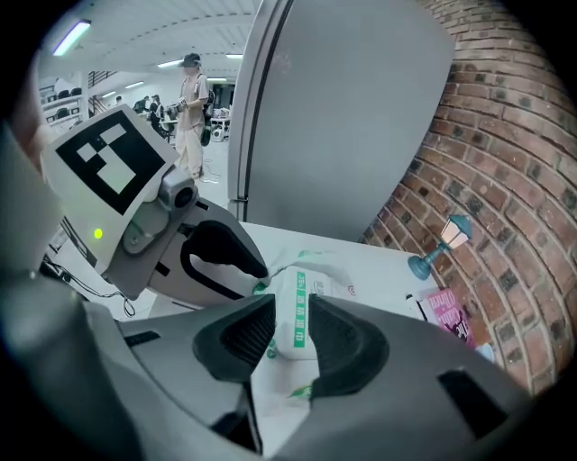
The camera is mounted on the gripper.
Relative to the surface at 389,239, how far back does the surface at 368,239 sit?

approximately 12.5 cm

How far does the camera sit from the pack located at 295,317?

approximately 11.7 cm

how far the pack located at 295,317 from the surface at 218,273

approximately 12.0 cm

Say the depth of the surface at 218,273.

approximately 17.2 cm

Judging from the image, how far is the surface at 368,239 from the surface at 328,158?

approximately 44.3 cm

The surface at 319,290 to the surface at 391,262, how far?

approximately 24.8 cm

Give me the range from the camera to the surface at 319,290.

approximately 14.7 cm

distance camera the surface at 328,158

approximately 34.4 cm

